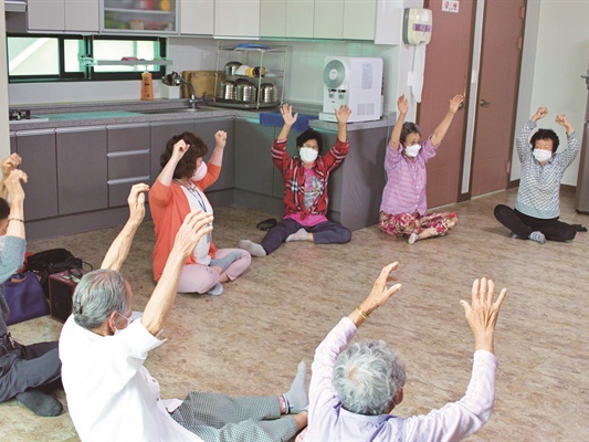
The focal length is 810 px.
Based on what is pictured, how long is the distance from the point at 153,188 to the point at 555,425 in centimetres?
246

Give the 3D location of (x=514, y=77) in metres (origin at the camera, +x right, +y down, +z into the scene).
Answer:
(2.12, -1.38, 7.79)

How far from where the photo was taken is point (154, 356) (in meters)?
3.82

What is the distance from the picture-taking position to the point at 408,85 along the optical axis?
6.41m

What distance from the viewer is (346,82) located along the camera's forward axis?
19.5 feet

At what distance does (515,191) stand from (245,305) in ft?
14.2

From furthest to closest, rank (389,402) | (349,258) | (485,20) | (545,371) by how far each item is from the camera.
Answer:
(485,20)
(349,258)
(545,371)
(389,402)

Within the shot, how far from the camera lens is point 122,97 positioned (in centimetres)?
665

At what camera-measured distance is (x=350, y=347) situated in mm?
2134

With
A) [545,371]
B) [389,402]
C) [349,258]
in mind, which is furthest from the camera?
[349,258]

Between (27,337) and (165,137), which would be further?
(165,137)

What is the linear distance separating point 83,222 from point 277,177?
161 cm

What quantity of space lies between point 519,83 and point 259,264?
3.88m

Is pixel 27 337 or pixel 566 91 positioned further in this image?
pixel 566 91

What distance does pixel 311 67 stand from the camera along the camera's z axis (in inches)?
272

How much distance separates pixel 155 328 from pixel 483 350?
2.97 feet

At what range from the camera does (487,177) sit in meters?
7.78

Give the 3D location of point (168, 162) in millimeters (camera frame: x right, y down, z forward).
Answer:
(-696, -320, 4460)

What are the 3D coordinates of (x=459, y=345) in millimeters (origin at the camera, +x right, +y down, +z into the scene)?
(839, 634, 4109)

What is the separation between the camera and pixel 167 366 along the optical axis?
12.2 feet

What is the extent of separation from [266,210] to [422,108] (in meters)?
1.55

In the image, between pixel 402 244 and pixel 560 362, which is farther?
pixel 402 244

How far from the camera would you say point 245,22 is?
22.5 ft
